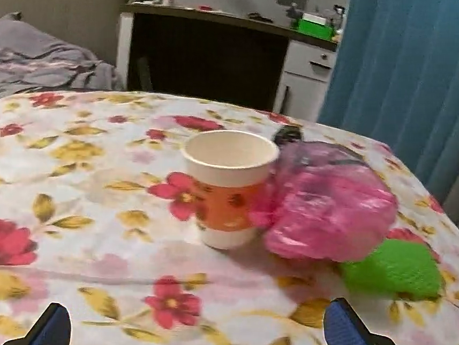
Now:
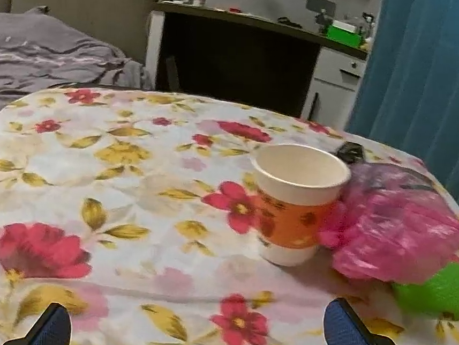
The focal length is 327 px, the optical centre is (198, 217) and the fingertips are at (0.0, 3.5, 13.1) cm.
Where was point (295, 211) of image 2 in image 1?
[222, 193]
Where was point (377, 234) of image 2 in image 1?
[305, 211]
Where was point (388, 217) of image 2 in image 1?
[316, 193]
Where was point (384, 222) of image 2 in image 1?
[313, 199]
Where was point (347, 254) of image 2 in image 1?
[275, 233]
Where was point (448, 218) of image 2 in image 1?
[379, 191]
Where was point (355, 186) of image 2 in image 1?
[284, 165]
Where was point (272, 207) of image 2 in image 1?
[201, 191]
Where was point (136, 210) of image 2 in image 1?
[83, 202]
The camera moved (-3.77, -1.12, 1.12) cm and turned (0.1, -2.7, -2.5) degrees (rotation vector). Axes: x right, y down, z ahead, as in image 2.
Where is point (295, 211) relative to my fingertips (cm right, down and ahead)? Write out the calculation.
Match in image 1: (222, 193)
Lens distortion: small
Without the rotation = (222, 193) rotated by (-0.1, 2.7, 2.5) degrees = (239, 195)
Disparity in x = 239 − 295 = -56 px
Pixels from centre = 239 − 198 = 41 px
Depth = (focal length × move right − pixels from centre × move ahead) ÷ disparity = (327 × (-3.77) − 41 × 1.12) ÷ (-56) = (-1232.79 − 45.92) ÷ (-56) = -1278.71 ÷ (-56) = 22.8 cm
Right of the camera ≈ 7.0 cm
Down from the camera ≈ -0.4 cm
Offset = (right, down, depth) − fingertips = (7.0, -0.4, 22.8) − (0.0, 3.5, 13.1) = (7.0, -3.9, 9.7) cm
Would the fingertips close on that exact spot? no
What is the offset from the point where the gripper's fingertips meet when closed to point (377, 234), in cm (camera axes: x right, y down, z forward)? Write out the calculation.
Match in image 1: (305, 211)
Lens distortion: too large to triangulate
Estimated depth ≈ 19.0 cm
Right of the camera ≈ 11.7 cm
Down from the camera ≈ 1.1 cm
Offset = (right, down, depth) − fingertips = (11.7, 1.1, 19.0) − (0.0, 3.5, 13.1) = (11.7, -2.4, 5.9) cm
Would the fingertips close on that exact spot? no
